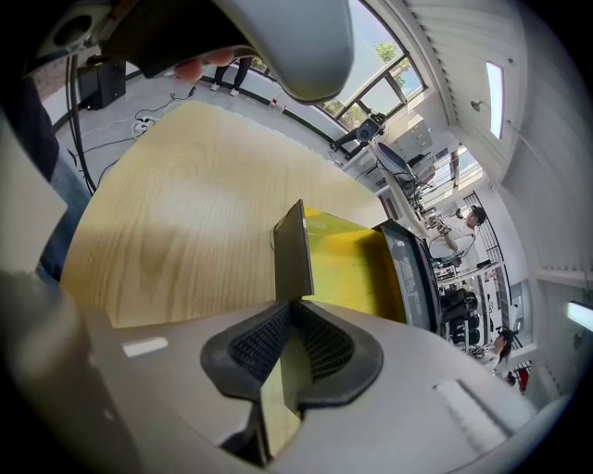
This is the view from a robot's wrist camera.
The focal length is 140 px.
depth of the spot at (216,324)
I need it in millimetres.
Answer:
65
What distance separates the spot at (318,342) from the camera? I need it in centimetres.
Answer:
8.2
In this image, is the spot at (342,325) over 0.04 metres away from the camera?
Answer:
yes
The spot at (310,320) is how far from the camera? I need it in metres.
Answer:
0.093
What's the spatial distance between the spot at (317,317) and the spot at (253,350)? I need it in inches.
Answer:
1.8
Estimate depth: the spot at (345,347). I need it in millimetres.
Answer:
61
